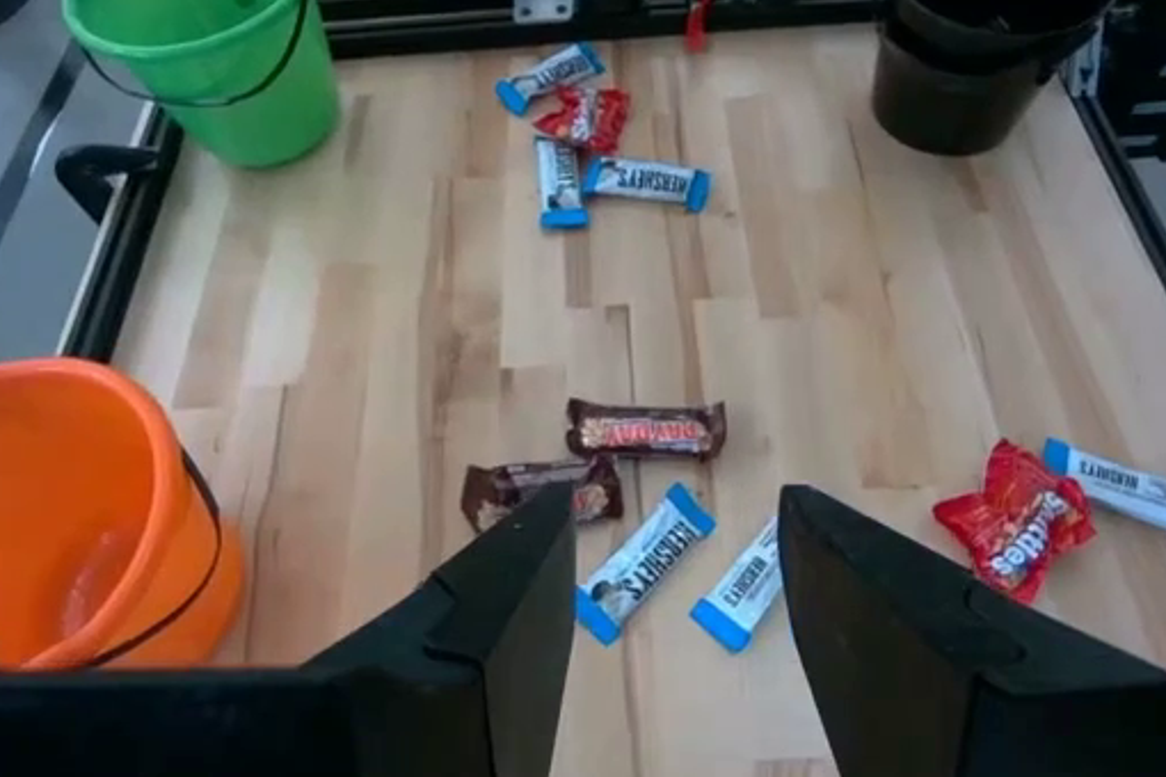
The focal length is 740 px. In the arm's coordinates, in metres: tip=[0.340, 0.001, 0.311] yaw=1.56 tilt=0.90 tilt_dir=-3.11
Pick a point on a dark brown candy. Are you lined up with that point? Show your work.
Dark brown candy: at (613, 428)
Going straight down, the gripper lands at: (666, 744)
Error right in the picture: about -0.026 m
Error up in the picture: about 0.170 m
Picture right, in the arm's axes = (cos(yaw), sin(yaw)) = (cos(1.56), sin(1.56)) = (0.011, 1.000)
Picture up, in the arm's axes = (-sin(yaw), cos(yaw)) = (-1.000, 0.011)
Move = error right * picture right + error up * picture up = -0.026 * (0.011, 1.000) + 0.170 * (-1.000, 0.011) = (-0.170, -0.024) m
Target = tip + move = (0.340, 0.001) + (-0.170, -0.024) = (0.170, -0.023) m
Length of the move = sqrt((-0.170)^2 + (-0.024)^2) = 0.172 m
Lined up (within 0.02 m)? 0.172 >= 0.02, so no
